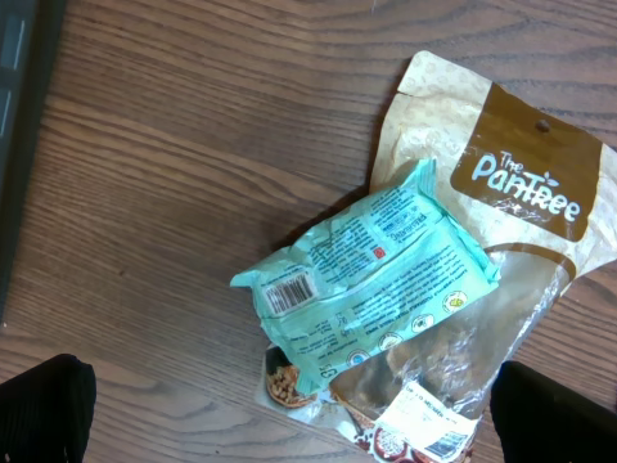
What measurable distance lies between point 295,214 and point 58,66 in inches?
6.95

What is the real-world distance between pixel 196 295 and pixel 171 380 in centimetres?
6.4

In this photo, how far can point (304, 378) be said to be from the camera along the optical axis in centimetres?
23.1

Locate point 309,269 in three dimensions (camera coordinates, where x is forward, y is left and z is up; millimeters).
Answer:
(228, 0, -21)

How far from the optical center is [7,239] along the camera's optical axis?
26.4 centimetres

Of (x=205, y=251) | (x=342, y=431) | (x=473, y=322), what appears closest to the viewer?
(x=473, y=322)

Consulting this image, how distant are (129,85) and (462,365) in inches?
9.93

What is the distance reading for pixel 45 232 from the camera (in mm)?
271

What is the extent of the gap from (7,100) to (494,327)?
280mm

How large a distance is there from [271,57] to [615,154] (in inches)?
7.79

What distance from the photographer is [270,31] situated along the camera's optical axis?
24.5 centimetres

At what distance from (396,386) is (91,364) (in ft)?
0.676

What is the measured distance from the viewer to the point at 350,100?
0.248 m

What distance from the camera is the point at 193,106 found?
0.253 metres

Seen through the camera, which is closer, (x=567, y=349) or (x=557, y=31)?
(x=557, y=31)

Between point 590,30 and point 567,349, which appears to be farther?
point 567,349

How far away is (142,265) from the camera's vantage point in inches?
10.62

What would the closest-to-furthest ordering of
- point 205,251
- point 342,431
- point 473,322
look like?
point 473,322 → point 342,431 → point 205,251

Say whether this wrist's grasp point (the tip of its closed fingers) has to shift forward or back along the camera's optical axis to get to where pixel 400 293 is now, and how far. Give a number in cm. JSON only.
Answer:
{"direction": "forward", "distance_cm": 11.9}

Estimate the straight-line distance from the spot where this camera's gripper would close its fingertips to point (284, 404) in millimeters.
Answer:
159

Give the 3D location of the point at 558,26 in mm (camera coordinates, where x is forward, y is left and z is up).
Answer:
(236, -138, 113)

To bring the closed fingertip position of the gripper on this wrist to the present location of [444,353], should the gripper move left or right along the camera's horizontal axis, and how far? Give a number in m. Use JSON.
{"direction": "right", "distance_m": 0.077}

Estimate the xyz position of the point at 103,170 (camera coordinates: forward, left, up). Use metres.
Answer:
(0.262, 0.132, 0.039)

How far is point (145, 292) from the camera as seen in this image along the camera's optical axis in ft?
0.894

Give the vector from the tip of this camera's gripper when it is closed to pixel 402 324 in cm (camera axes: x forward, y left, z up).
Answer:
(11.8, -5.3, -1.3)

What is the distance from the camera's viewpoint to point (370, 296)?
0.718ft

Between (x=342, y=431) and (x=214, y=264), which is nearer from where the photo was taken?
(x=342, y=431)
